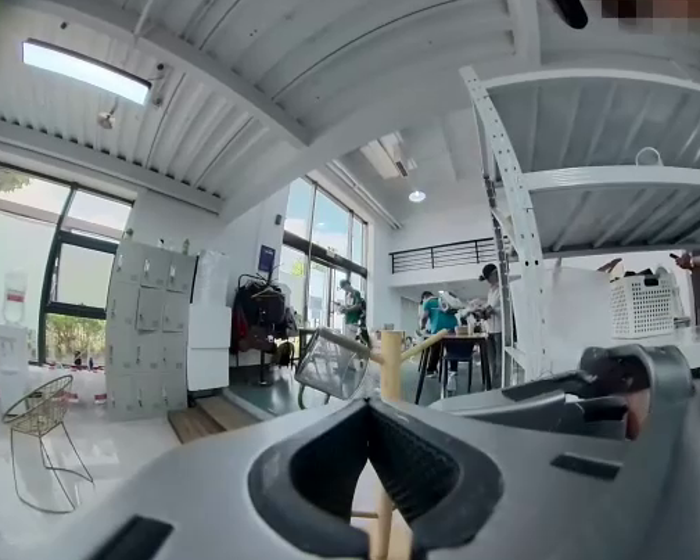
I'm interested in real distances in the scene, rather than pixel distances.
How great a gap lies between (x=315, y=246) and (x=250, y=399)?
12.248ft

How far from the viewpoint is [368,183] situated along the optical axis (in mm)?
6037

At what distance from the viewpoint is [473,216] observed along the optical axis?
5.669 meters

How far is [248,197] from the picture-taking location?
97.27 inches

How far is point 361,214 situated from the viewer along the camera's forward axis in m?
6.771

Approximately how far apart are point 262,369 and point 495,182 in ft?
9.951

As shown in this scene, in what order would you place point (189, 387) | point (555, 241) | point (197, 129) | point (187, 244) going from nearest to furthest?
point (555, 241), point (197, 129), point (189, 387), point (187, 244)

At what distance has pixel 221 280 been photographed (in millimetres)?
2445

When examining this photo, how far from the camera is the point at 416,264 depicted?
6736mm

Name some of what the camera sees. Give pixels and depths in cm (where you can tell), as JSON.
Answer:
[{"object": "cup", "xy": [327, 365]}, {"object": "pole", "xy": [390, 365], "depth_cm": 18.7}]

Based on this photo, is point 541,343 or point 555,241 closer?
point 541,343

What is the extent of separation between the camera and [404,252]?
7.010m

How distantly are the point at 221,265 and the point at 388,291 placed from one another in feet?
17.741

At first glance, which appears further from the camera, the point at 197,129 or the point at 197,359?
the point at 197,359

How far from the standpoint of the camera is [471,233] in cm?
568.8

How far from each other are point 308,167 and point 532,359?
228.2 centimetres

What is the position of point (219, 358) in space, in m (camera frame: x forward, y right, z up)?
(2.201, -1.574, -0.912)

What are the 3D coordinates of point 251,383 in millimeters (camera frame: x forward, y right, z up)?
(2479, -1334, -1358)
